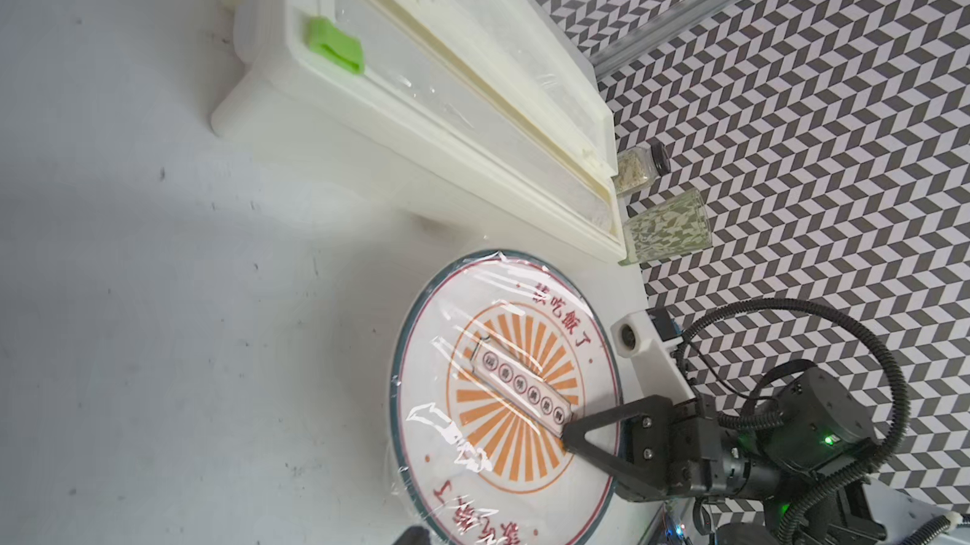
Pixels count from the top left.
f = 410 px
1. Checking alignment with the plastic wrap at [501, 360]: does the arm go left or right?
left
2. Along the approach vector, what's the offset from the TCP to the plastic wrap at [501, 360], in meters?
0.150
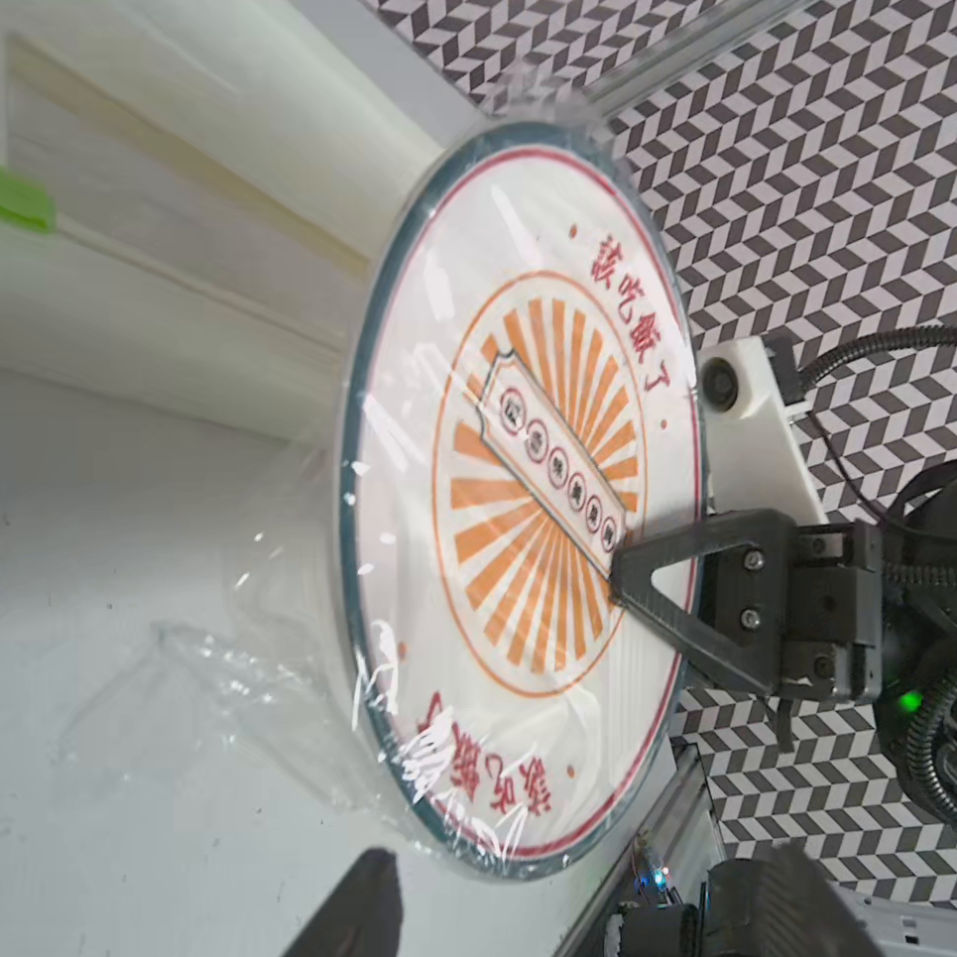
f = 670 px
3. Checking alignment with the plastic wrap at [434, 667]: does the arm go left or right?
left
4. Along the approach vector, what's the offset from the TCP to the plastic wrap at [434, 667], in meters?
0.050
